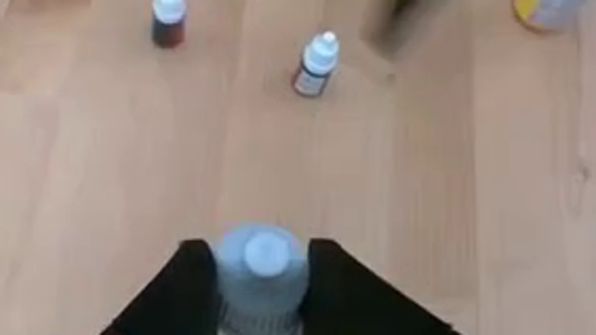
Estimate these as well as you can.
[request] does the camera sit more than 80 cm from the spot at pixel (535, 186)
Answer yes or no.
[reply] No
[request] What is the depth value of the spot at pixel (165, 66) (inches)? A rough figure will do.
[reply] Around 15 in
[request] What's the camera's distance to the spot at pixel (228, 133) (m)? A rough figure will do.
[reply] Around 0.38 m
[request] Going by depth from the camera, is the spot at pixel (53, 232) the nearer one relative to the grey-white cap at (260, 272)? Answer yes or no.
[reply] No
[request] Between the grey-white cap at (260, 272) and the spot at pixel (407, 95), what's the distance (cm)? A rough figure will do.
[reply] Around 34 cm
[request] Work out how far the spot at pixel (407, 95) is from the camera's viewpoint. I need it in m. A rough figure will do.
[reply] Around 0.42 m
